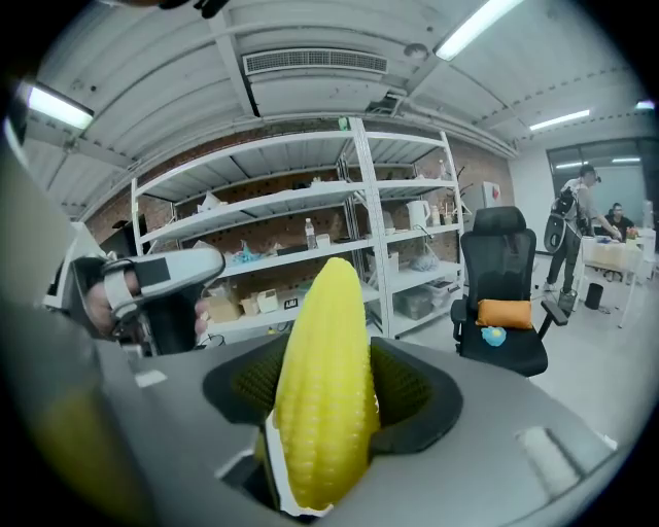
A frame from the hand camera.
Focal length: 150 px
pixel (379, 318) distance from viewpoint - 1.50 meters
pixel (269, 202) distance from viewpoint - 0.93 meters
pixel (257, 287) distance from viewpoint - 1.60 meters
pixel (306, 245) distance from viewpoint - 1.06 meters
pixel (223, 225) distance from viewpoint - 1.38 meters
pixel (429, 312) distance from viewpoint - 1.31 meters
